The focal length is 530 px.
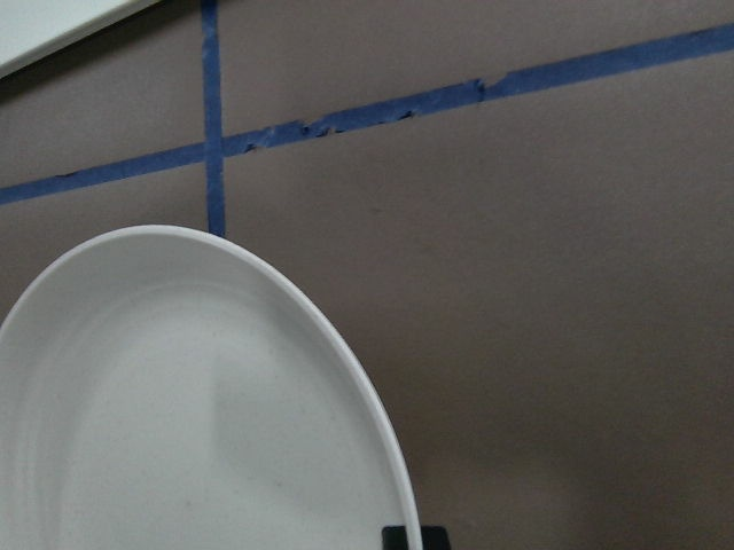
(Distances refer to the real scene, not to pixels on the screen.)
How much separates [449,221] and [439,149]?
0.099 feet

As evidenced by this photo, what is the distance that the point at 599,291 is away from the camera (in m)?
0.190

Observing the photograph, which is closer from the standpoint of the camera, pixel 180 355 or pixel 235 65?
pixel 180 355

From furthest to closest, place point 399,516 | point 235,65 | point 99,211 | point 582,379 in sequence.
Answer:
point 99,211 → point 235,65 → point 582,379 → point 399,516

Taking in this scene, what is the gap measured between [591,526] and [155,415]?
0.165 m

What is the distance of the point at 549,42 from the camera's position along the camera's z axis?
20.5 centimetres

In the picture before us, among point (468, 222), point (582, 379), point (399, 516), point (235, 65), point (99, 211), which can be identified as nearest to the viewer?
point (399, 516)

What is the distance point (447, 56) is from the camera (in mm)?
219

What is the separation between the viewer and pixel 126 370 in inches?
8.38

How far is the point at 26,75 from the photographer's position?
31.0cm

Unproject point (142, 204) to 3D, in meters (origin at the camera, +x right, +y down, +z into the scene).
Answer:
(-0.114, -0.035, 0.268)

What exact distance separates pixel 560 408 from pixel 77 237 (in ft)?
0.822

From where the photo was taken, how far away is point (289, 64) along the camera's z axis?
245 mm

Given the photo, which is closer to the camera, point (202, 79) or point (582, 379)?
point (582, 379)

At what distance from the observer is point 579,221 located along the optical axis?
19.5 cm

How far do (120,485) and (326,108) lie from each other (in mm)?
180

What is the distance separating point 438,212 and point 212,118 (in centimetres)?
12.4

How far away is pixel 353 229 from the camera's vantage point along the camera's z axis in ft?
0.741

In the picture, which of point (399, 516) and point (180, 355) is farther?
point (180, 355)

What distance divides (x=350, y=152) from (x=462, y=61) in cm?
5.9

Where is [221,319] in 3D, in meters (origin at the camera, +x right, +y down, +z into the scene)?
(-0.054, 0.017, 0.195)

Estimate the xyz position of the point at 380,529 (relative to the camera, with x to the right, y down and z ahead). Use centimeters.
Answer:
(0.4, 8.2, 16.9)

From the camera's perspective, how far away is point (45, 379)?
0.217 m
